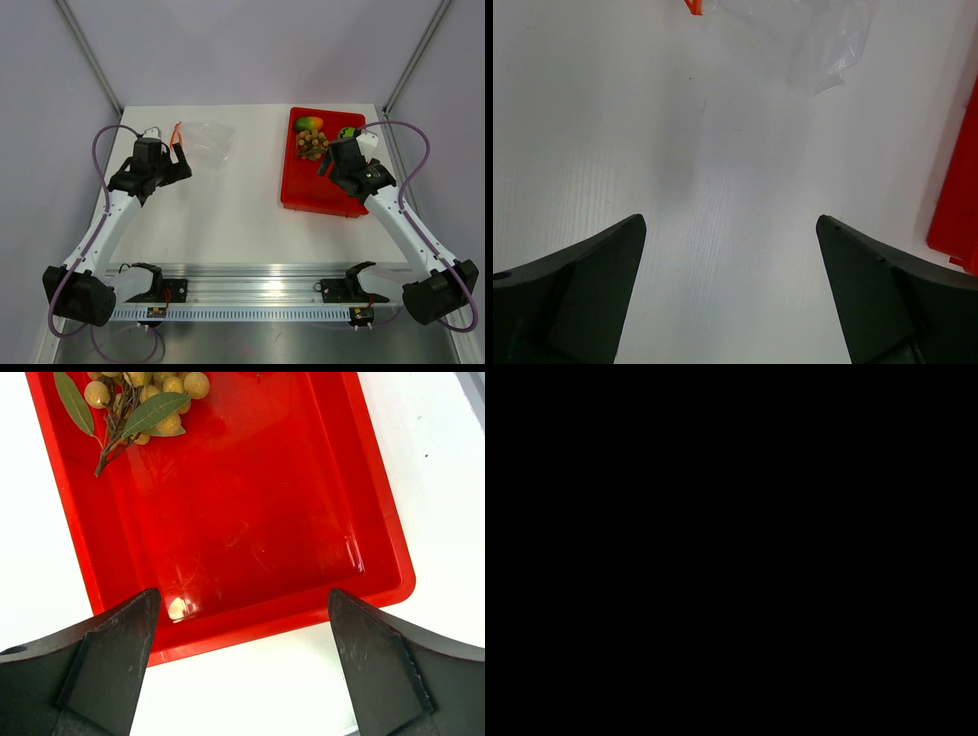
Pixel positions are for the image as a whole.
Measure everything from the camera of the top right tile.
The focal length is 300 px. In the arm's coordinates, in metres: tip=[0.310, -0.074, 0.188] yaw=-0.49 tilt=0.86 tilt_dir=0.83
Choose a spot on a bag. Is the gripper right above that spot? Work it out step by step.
Bag: at (827, 39)
Going straight down, the gripper lands at: (688, 194)
Error right in the picture ≈ 0.165 m
Error up in the picture ≈ 0.188 m
Picture right, in the arm's axes = (cos(yaw), sin(yaw)) = (cos(-0.49), sin(-0.49)) = (0.882, -0.471)
Picture up, in the arm's axes = (-sin(yaw), cos(yaw)) = (0.471, 0.882)
Move = error right × picture right + error up × picture up = 0.165 × (0.882, -0.471) + 0.188 × (0.471, 0.882) = (0.234, 0.088) m
New position = tip + move = (0.310, -0.074) + (0.234, 0.088) = (0.544, 0.014) m
Distance to move = √(0.234² + 0.088²) = 0.250 m
Lined up (within 0.02 m)? 0.250 ≥ 0.02, so no
